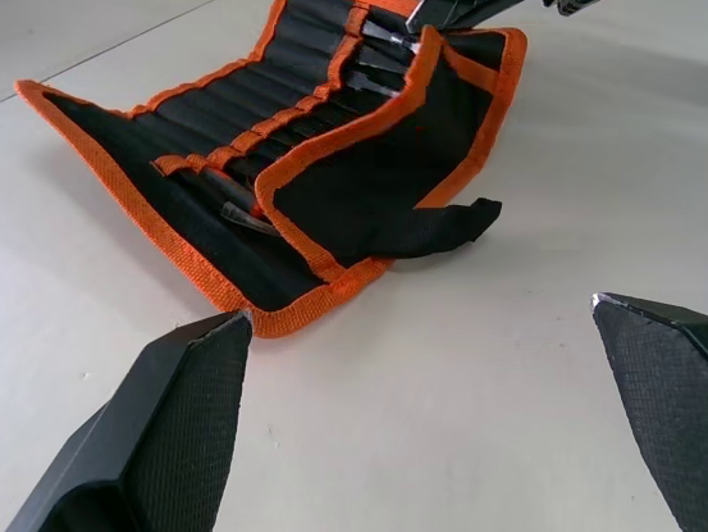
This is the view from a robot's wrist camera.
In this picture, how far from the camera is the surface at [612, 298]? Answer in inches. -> ~3.7 in
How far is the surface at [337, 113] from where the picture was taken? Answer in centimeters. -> ~26.1 cm
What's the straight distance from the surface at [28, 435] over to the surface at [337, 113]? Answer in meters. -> ~0.190 m
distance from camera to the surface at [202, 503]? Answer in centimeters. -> ~7.5 cm
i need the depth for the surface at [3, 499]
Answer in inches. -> ~5.9 in
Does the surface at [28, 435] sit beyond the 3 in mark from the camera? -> yes
